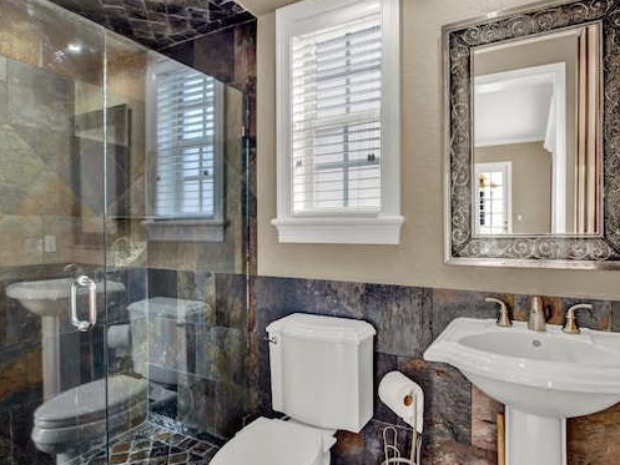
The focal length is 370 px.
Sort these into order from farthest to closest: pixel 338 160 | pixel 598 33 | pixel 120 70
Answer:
1. pixel 120 70
2. pixel 338 160
3. pixel 598 33

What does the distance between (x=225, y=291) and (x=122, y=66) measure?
4.50ft

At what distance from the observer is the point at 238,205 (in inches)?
82.4

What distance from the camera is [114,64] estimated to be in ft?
6.98

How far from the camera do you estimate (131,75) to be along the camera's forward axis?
2.18m

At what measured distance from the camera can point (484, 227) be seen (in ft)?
4.77

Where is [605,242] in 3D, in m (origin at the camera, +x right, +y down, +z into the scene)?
(1.05, 0.04, 1.25)

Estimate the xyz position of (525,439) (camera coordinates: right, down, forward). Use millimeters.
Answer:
(700, 671, 1145)

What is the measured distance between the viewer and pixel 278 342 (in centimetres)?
169

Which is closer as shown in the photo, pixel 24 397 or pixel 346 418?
pixel 346 418

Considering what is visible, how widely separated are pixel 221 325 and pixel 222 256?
0.39 m

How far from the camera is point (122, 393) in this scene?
7.05ft

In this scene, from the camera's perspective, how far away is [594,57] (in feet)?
4.20

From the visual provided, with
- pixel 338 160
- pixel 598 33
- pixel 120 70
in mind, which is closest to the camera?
pixel 598 33

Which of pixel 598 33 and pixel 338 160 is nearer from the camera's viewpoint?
pixel 598 33

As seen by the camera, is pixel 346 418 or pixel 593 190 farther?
pixel 346 418

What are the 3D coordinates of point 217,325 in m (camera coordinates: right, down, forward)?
(-0.51, 0.52, 2.10)

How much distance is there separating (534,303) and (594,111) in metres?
0.72

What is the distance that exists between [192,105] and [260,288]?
3.56 ft

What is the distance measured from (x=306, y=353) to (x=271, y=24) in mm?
1660

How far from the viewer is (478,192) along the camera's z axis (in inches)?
57.5

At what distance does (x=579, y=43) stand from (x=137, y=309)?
2.46 metres

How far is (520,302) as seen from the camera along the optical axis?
53.5 inches
